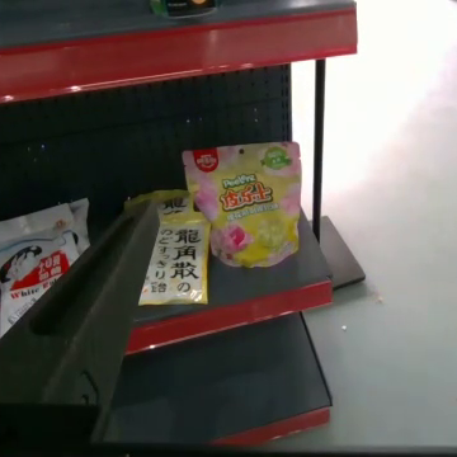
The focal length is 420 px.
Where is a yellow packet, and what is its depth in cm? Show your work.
Location: (244, 178)
Edges: (199, 209), (298, 202)
Size in pixels = sqrt((298 - 199)^2 + (209 - 202)^2) = 99 px
True size: about 15.3 cm
Distance = focal length * true size / size in pixels = 420 * 15.3 / 99 = 64.9 cm
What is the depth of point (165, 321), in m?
0.64
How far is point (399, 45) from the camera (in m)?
2.46
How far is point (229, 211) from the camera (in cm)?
64.2
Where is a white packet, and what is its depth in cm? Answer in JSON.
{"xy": [29, 245], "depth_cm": 67.9}
